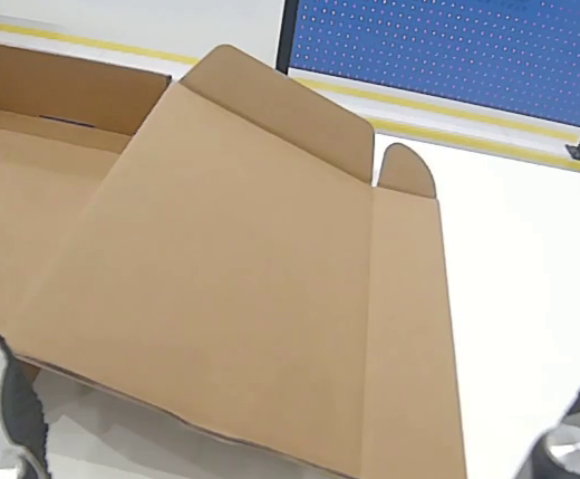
Length of the straight line joining the table seen at (537, 277) and the point at (229, 391)?
1. 30.9 centimetres 2. 14.6 centimetres

1

Length of the straight line joining the point at (258, 456) and the point at (502, 174)?
1. 22.5 centimetres 2. 42.3 centimetres

2

Length of the straight line joining the point at (316, 322) and the point at (148, 134)?
1. 41.1 centimetres 2. 19.2 centimetres

2

Length of the straight line joining the point at (122, 183) and the point at (179, 108)?
1. 8.4 centimetres 2. 11.8 centimetres 3. 4.2 centimetres 4. 5.9 centimetres

2

does the table seen at (537, 277) sit further than 100 centimetres away from the lens
1. No 2. Yes

1

The point at (179, 108) — depth?
1. 18.9 centimetres 2. 29.3 centimetres 3. 12.2 centimetres 4. 45.4 centimetres

4

